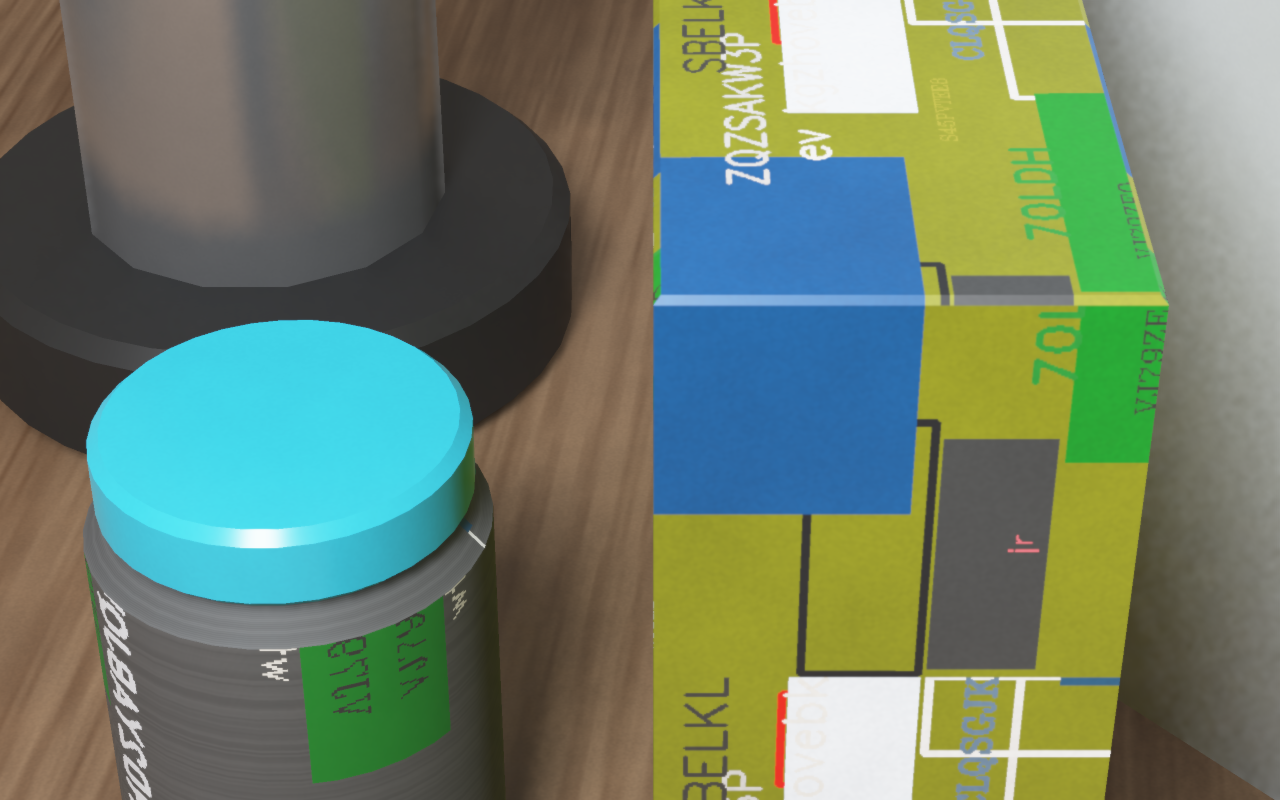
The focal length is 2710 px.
Q1. In terms of distance to the camera, which is greater: the surface at x=1005, y=751 or the jar @ x=295, y=572? Answer in a sentence.
A1. For the surface at x=1005, y=751 versus the jar @ x=295, y=572, the deeper object is the jar @ x=295, y=572.

Q2. Pick the farther one: the surface at x=287, y=106 or the surface at x=107, y=504. Answer in a sentence.
A2. Of the pair the surface at x=287, y=106 and the surface at x=107, y=504, the one farther out is the surface at x=287, y=106.

Q3. For the surface at x=122, y=50 and the surface at x=208, y=791, whose distance to the camera is larger? Answer in a sentence.
A3. Between the surface at x=208, y=791 and the surface at x=122, y=50, the one that lies farther from the camera is the surface at x=122, y=50.

Q4. Say the depth of the surface at x=92, y=701. Answer in a sentence.
A4. In this image, the depth of the surface at x=92, y=701 is roughly 54.5 centimetres.

Q5. Give me the range from the camera to the surface at x=463, y=480. Answer in a sentence.
A5. From the lens, the surface at x=463, y=480 is about 43.5 centimetres away.

